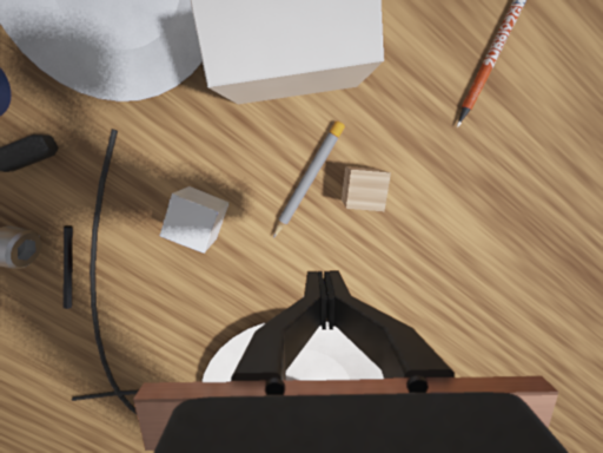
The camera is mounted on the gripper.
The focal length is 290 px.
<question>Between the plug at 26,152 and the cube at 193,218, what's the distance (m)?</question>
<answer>0.130 m.</answer>
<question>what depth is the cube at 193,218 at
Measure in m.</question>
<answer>0.203 m.</answer>
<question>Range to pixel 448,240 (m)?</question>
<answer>0.242 m.</answer>
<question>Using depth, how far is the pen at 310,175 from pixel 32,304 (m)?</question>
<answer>0.271 m.</answer>
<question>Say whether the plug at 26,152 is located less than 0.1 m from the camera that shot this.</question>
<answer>No.</answer>
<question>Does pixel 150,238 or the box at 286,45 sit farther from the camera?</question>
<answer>Pixel 150,238.</answer>
